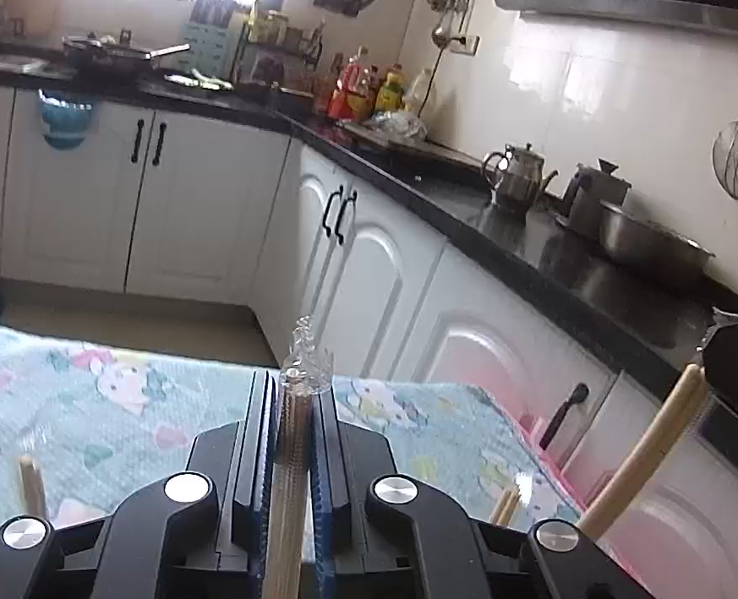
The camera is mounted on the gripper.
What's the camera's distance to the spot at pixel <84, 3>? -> Approximately 147.9 cm
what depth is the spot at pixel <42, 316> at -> Approximately 134.4 cm
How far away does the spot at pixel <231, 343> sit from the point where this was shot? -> Approximately 155.9 cm
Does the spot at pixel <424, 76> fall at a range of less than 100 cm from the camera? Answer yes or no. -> No
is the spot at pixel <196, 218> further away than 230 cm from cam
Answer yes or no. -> No
